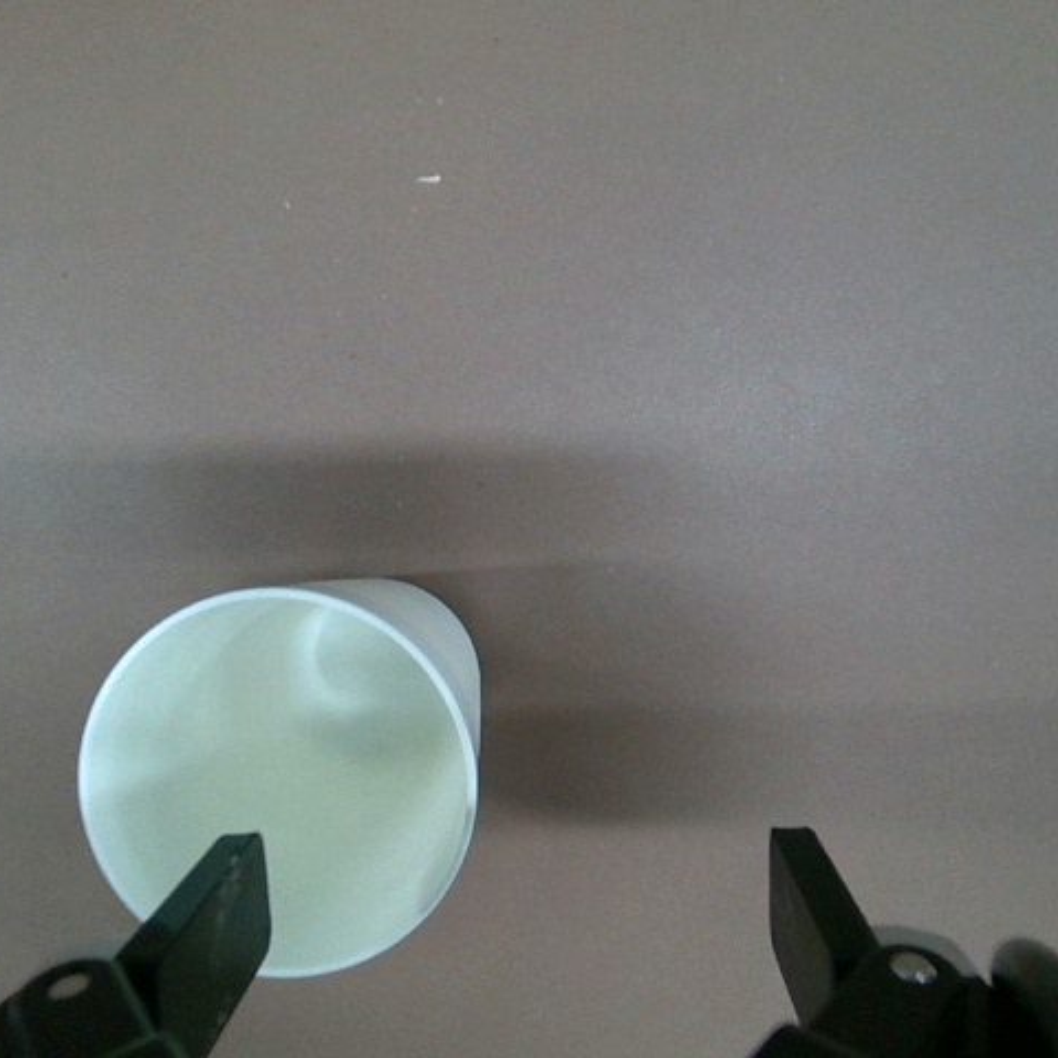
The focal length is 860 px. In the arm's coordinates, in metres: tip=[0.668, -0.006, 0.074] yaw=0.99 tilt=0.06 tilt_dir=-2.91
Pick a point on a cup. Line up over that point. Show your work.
Cup: pixel (307, 715)
Going straight down, the gripper lands at: (543, 724)
Gap right in the image ≈ -0.066 m
Gap up in the image ≈ 0.004 m
Image right, in the arm's axes = (cos(yaw), sin(yaw)) = (cos(0.99), sin(0.99)) = (0.549, 0.836)
Image up, in the arm's axes = (-sin(yaw), cos(yaw)) = (-0.836, 0.549)
Move = gap right × image right + gap up × image up = -0.066 × (0.549, 0.836) + 0.004 × (-0.836, 0.549) = (-0.040, -0.053) m
New position = tip + move = (0.668, -0.006) + (-0.040, -0.053) = (0.628, -0.059) m
Distance to move = √((-0.040)² + (-0.053)²) = 0.066 m
Lined up before moving (within 0.02 m)? 0.066 ≥ 0.02, so no
